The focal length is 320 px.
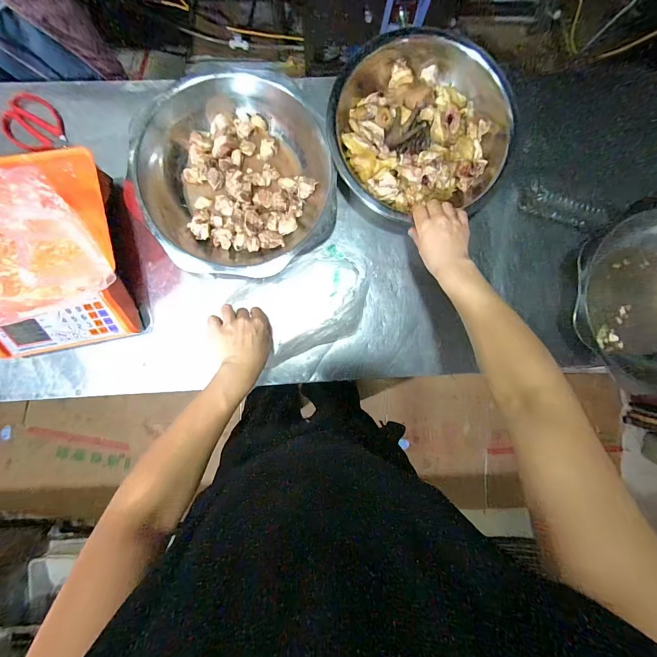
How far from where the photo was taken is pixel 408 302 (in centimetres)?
63.7

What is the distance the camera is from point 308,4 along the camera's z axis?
1.222 metres

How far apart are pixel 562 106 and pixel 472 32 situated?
0.348 metres

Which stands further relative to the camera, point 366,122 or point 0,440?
point 0,440

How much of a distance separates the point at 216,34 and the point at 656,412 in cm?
277.4

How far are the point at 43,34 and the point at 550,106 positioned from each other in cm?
114.3

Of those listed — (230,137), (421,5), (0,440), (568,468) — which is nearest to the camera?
(568,468)

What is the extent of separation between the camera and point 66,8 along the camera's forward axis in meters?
0.739

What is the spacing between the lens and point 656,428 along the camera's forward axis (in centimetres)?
159.9

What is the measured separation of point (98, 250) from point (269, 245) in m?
0.257

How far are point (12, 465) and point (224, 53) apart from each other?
2.105 m

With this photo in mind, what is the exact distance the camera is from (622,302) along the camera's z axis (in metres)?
0.659

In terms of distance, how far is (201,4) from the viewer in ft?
4.519

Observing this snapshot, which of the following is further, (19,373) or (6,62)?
(6,62)

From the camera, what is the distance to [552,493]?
9.36 inches

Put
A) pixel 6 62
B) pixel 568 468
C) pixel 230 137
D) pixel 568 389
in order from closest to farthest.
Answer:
pixel 568 468, pixel 568 389, pixel 230 137, pixel 6 62

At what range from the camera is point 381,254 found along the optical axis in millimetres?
637

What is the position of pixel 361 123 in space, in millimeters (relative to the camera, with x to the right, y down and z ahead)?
(60, -366, 574)

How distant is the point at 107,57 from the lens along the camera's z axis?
90.5cm

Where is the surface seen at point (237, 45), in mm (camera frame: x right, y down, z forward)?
(-391, -1212, 1376)

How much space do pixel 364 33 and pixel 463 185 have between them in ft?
3.399

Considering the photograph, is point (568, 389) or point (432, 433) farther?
point (432, 433)

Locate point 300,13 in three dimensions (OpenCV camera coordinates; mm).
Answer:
(-110, -1252, 1277)
